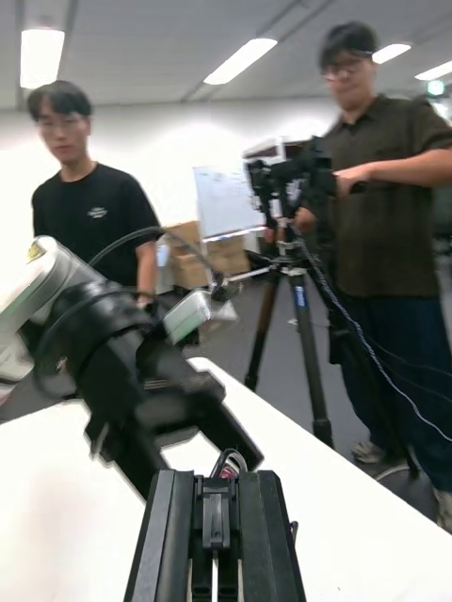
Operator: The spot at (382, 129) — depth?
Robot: I'd say 1.099 m.
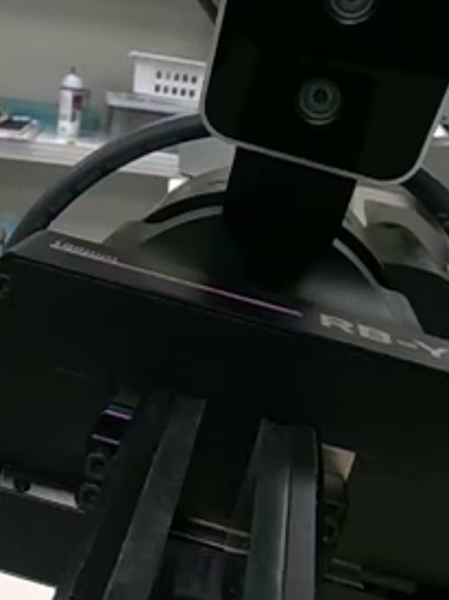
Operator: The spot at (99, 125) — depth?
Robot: I'd say 2.686 m.
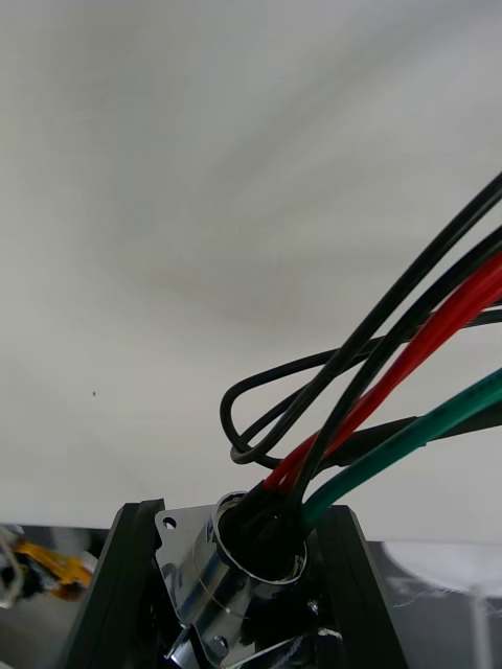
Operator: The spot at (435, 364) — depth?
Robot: I'd say 0.158 m.
